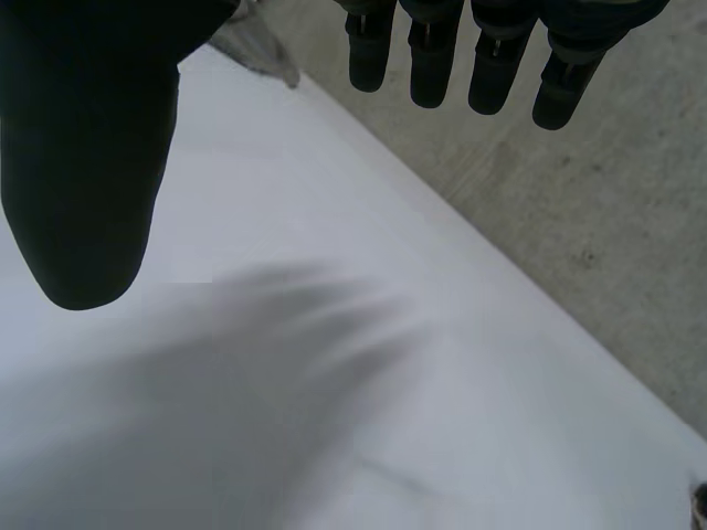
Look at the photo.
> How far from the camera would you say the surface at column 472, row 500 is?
19.7 centimetres
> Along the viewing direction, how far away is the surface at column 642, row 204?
54.9 centimetres
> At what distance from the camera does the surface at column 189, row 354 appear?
17.1 centimetres
